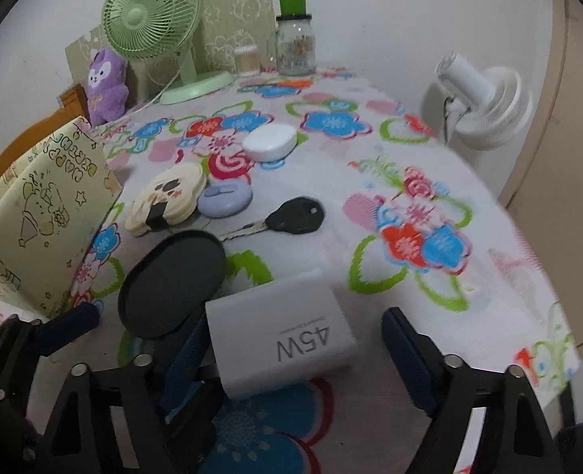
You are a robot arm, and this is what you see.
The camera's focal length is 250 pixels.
Calculate the distance from point (320, 85) to point (414, 122). Give it in mm.
Answer: approx. 195 millimetres
Calculate the distance from point (389, 408) to point (330, 161). Give it in mm.
Answer: approx. 190 millimetres
Calculate the distance from point (436, 198) to point (225, 405). Give it in mm.
Answer: approx. 201 millimetres
Say whether point (107, 126) sits closer to the lens than point (225, 405) does. True or false?
Answer: false
Estimate the distance between the camera and point (436, 198). Give it in mm.
Answer: approx. 173 millimetres
